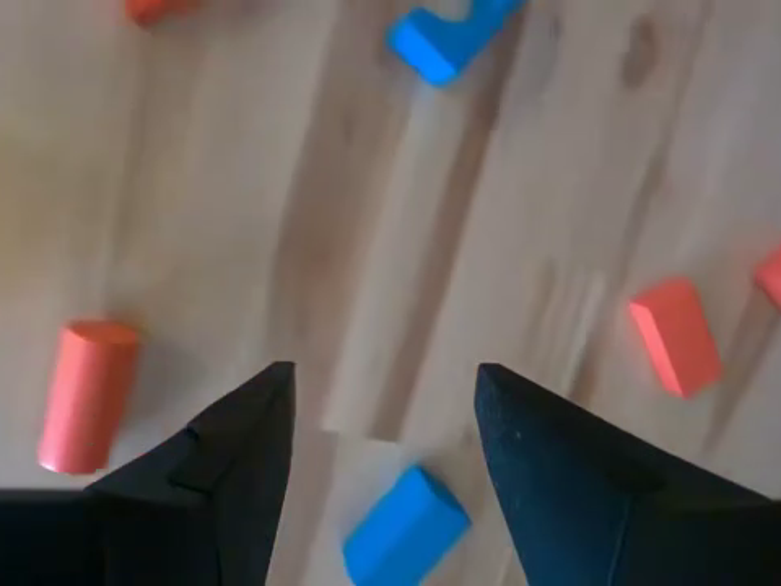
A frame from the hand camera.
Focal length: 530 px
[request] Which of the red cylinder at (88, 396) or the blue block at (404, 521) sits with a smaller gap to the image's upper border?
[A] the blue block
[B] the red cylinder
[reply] [B]
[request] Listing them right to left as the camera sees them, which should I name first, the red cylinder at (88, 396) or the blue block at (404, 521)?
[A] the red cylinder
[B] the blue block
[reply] [B]
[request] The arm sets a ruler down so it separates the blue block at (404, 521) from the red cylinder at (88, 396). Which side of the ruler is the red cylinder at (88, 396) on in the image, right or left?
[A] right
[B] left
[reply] [B]
